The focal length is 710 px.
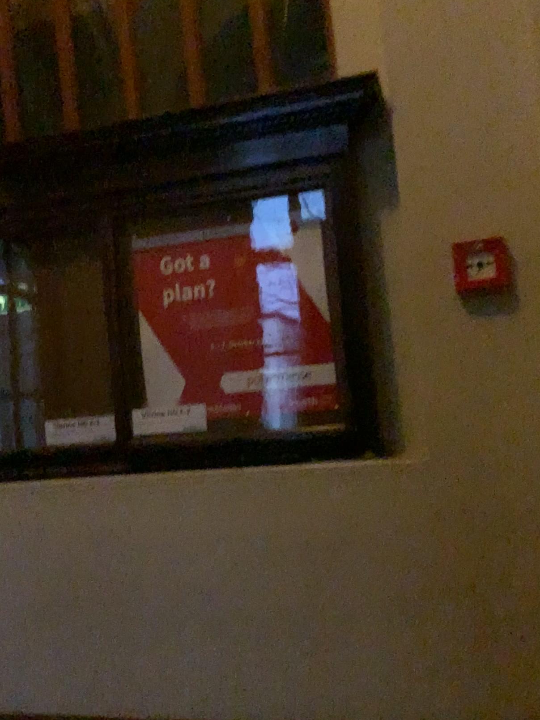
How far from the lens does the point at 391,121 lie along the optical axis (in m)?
2.02

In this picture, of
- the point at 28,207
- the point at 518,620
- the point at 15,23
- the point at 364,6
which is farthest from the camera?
the point at 15,23

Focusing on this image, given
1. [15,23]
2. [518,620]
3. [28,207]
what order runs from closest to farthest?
[518,620] < [28,207] < [15,23]

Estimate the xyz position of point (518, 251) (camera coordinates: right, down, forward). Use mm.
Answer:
(672, -293, 1932)

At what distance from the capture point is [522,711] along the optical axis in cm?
200

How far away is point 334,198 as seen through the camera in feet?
7.10

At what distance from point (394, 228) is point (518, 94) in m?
0.47

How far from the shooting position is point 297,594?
6.96 ft

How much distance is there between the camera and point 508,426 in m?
1.96

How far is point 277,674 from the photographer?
2143 millimetres

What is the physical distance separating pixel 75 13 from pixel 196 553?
202 cm

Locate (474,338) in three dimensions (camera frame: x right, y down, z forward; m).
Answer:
(0.56, -0.06, 1.97)

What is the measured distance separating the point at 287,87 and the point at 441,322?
3.05ft

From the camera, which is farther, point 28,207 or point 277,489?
point 28,207

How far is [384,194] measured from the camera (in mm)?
2154

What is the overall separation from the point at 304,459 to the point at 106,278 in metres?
0.85

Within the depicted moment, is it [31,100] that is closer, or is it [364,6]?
[364,6]

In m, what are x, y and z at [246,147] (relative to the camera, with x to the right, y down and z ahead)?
(-0.07, -0.64, 2.13)

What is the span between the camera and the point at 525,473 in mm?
1957

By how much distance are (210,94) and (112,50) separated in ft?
1.49

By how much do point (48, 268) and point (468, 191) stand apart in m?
1.37

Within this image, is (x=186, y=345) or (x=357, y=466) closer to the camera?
(x=357, y=466)

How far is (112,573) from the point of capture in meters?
2.25
